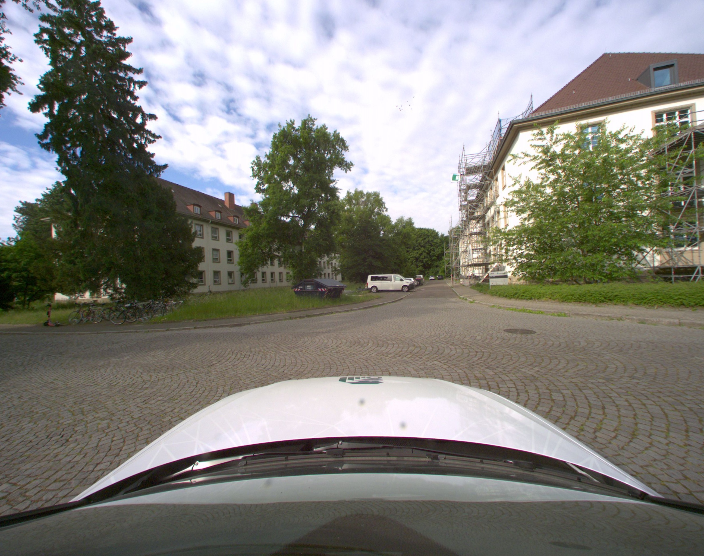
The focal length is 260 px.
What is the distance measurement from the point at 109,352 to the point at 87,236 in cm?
1891

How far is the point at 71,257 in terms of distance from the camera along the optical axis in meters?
18.9

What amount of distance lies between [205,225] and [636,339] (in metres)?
46.2

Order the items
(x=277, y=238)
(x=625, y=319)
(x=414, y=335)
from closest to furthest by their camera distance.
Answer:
(x=414, y=335) → (x=625, y=319) → (x=277, y=238)

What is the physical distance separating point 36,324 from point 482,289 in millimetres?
29966

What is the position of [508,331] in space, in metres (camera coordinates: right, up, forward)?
(3.82, -1.37, 6.62)

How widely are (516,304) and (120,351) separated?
14219 millimetres

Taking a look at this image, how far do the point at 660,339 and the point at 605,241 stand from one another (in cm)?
930

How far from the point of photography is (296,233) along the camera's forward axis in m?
32.8

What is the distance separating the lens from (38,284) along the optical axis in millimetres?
23235

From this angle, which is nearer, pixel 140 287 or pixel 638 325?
pixel 638 325

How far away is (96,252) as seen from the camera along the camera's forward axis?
18784mm

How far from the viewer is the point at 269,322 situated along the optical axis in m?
11.1

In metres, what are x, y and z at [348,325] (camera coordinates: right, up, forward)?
(-0.27, -1.60, 8.68)

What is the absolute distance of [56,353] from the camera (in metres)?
6.97

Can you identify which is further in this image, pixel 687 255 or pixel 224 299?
pixel 687 255

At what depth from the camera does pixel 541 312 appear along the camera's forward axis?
10.2 metres

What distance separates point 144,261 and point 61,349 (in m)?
15.2

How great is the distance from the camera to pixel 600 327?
6.81 metres

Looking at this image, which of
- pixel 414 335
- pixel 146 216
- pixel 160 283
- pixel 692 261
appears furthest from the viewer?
pixel 160 283

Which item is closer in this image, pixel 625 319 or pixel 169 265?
pixel 625 319

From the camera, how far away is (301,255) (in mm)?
32504

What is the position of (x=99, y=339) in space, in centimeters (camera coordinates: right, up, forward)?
(-910, -219, 929)
